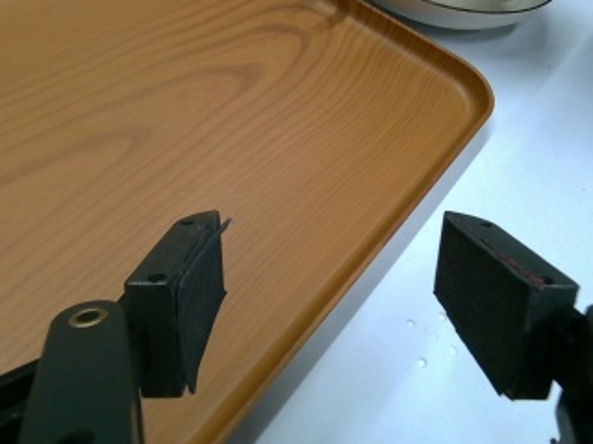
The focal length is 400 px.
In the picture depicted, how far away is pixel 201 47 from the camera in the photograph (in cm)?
23.1

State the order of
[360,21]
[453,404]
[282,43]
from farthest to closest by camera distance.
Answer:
[360,21] → [282,43] → [453,404]

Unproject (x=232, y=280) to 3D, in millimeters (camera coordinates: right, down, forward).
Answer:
(-26, 23, 161)

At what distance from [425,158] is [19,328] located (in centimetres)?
19.4

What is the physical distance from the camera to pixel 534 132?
0.240 metres

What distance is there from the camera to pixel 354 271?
16.8 cm

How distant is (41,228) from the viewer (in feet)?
0.524

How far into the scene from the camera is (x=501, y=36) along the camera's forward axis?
0.944 ft

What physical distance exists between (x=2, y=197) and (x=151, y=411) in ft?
0.357

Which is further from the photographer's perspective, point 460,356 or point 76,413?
point 460,356

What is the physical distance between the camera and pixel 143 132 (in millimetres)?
193

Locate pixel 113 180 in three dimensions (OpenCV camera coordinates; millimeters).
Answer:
(-80, -18, 176)

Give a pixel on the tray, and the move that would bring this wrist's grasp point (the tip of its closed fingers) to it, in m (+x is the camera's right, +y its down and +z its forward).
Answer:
[180, 121], offset (-0.066, -0.058, 0.086)

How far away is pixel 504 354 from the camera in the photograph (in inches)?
3.05

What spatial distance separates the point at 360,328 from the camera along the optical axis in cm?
16.1

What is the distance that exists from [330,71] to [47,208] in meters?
0.165

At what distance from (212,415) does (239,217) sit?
0.260 ft

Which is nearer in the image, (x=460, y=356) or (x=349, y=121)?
(x=460, y=356)
